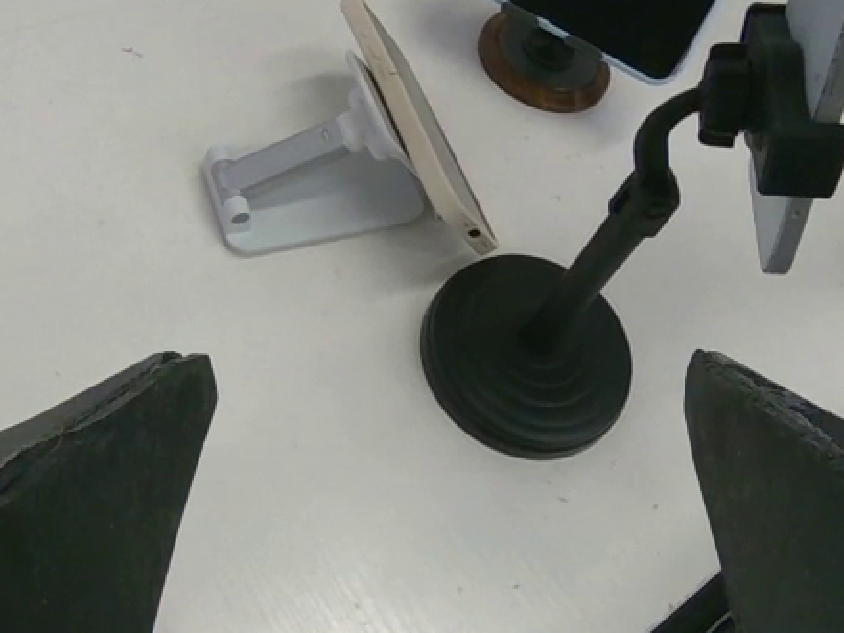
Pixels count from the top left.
> To place the phone stand located at [549, 71] at the horizontal centre of the image, should we move it left or right?
left
> Would the fingertips undershoot the phone stand located at [549, 71] if the gripper advanced 9 inches? (yes/no)
yes
> Given the fingertips' 29 inches straight-line range, does the white stand located at [311, 190] lie out of range? (yes/no)
no
> I'm trying to figure out the layout here. Is the black stand located at [526, 350] on the left or the right of the white stand located at [311, 190] in the photo?
right
> Should the black stand located at [526, 350] go down or up in the frame in order to reach the white stand located at [311, 190]?
up
> In the camera image, is the phone stand located at [549, 71] up or down from the white stand located at [311, 190]?
up
> If the gripper moves 3 inches forward, will its fingertips undershoot the black stand located at [526, 350]? (yes/no)
yes
